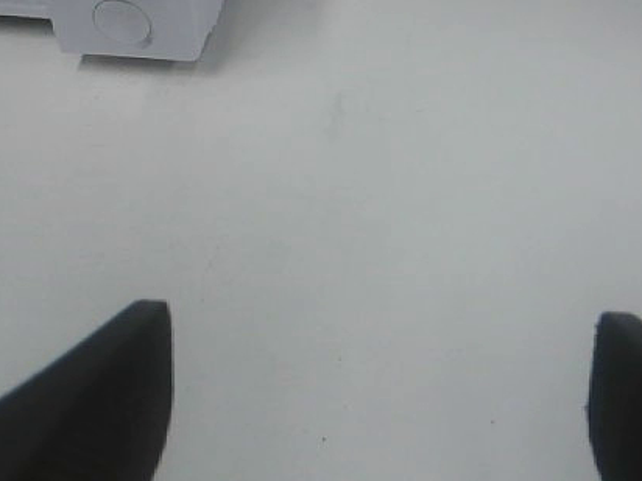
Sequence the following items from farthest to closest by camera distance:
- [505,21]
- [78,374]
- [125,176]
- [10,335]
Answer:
[505,21]
[125,176]
[10,335]
[78,374]

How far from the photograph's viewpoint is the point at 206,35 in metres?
0.525

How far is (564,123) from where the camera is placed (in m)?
0.499

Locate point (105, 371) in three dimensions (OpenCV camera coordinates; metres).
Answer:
(-0.025, 0.015, 0.096)

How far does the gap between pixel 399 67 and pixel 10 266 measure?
0.274 meters

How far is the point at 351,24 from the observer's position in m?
0.566

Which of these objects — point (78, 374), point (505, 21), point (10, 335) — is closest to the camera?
point (78, 374)

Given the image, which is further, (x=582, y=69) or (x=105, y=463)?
(x=582, y=69)

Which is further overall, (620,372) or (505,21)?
(505,21)

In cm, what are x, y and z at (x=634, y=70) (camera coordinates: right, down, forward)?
(22.3, -12.0, 52.9)

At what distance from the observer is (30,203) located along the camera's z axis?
465 millimetres

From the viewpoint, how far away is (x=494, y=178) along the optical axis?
47.0 centimetres

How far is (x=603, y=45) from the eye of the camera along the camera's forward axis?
0.548 m

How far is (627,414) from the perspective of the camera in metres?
0.108

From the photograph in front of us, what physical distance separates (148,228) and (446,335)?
0.177m

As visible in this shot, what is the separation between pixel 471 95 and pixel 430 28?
0.078 m

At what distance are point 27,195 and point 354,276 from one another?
19.6 cm

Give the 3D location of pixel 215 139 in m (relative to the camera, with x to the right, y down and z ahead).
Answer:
(-0.066, -0.064, 0.495)

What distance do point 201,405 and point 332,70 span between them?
0.253 metres

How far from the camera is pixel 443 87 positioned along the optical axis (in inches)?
20.54

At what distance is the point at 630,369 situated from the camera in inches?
4.18

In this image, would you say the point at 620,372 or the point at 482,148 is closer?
the point at 620,372

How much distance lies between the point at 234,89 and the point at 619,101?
262 mm
